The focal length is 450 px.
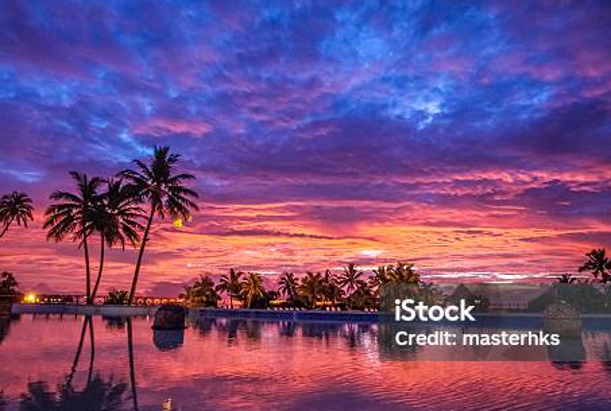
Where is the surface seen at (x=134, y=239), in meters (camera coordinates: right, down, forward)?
(-18.29, 3.71, 47.43)

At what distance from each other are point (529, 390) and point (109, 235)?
4473 cm

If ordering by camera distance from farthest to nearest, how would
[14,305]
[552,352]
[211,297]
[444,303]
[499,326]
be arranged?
[211,297] > [444,303] > [14,305] > [499,326] > [552,352]

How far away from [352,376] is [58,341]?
13.8 m

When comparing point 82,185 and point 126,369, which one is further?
point 82,185

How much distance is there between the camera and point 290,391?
32.4 feet

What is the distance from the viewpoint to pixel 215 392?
9.49 meters

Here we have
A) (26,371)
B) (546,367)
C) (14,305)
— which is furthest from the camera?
(14,305)

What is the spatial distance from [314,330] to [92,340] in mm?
16023

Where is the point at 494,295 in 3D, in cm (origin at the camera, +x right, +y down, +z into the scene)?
(2212, 1070, 5177)

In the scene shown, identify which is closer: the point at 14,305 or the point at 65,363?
the point at 65,363

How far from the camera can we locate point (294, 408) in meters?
8.27

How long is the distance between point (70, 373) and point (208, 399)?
475 cm

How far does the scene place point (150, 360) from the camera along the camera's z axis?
14011mm

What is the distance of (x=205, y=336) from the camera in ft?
80.5

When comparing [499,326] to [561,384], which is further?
[499,326]

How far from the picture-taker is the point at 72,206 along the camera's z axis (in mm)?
46173

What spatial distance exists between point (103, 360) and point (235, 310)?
36346mm

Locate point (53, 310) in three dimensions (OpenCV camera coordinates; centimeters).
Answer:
(-2624, 1104, 4579)

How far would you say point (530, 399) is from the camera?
953 cm

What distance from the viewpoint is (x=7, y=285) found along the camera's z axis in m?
75.5

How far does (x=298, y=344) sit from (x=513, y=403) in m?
13.1

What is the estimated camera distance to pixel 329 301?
76.6m
